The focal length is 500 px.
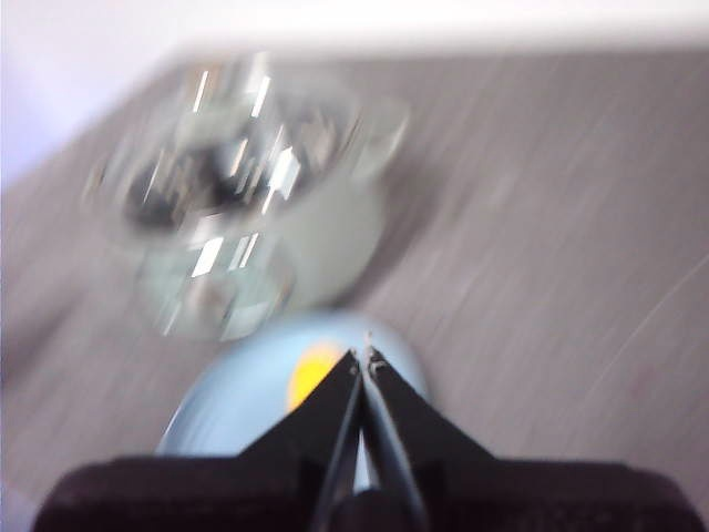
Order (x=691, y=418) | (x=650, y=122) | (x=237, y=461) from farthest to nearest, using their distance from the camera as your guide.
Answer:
(x=650, y=122), (x=691, y=418), (x=237, y=461)

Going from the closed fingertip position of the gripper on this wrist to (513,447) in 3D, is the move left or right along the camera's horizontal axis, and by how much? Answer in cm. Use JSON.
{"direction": "right", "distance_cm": 10.4}

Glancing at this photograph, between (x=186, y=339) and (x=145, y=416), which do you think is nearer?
(x=145, y=416)

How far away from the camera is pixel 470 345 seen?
412mm

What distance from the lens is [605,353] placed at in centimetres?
38.0

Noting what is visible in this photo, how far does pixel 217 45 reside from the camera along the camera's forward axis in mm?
1001

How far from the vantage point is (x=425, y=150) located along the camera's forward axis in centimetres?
62.9

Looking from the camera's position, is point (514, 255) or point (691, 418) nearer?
point (691, 418)

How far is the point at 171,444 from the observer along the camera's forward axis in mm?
386

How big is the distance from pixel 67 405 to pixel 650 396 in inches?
19.00

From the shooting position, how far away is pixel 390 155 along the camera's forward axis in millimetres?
417

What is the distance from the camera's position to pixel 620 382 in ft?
1.185

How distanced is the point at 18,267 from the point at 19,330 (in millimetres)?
128

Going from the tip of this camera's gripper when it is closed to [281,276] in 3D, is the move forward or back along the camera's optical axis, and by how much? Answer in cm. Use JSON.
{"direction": "forward", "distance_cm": 27.0}

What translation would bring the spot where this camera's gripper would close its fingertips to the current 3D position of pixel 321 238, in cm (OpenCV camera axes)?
(-3.4, -4.7, 27.5)

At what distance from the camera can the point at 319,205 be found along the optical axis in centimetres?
39.3

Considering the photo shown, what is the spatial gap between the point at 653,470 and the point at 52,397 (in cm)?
49.5

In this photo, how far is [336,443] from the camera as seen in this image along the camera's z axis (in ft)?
0.277

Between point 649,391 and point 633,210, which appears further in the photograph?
point 633,210

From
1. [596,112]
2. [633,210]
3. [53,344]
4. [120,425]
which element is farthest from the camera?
[596,112]

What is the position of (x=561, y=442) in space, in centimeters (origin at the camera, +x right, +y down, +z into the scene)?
(13.4, 12.1, 34.1)

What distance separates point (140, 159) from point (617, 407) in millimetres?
462

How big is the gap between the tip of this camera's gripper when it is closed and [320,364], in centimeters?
25.5

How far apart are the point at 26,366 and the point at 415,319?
1.290ft

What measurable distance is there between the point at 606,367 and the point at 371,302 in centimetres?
20.2

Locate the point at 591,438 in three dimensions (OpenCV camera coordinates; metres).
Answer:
(0.154, 0.117, 0.339)

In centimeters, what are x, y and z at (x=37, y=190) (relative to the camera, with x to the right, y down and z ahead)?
(-50.1, -11.4, 77.0)
